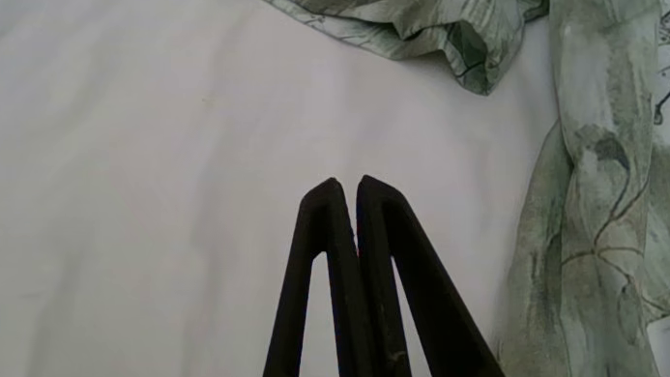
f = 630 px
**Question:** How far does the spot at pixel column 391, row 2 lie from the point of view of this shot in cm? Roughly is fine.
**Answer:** I'd say 34 cm.

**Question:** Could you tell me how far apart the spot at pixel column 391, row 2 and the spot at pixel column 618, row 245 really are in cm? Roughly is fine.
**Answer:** About 17 cm, straight-line.

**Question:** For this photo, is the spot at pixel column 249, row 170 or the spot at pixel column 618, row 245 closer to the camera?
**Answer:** The spot at pixel column 618, row 245 is closest.

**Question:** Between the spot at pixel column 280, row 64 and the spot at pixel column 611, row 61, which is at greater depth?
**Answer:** The spot at pixel column 280, row 64 lies farther out.

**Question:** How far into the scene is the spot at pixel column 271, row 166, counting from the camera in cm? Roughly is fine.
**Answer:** I'd say 28 cm.

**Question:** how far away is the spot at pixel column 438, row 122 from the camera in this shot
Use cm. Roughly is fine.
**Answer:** It's about 30 cm away.

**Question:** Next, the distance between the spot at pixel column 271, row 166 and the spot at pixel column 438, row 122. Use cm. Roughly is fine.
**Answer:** It comes to 8 cm.

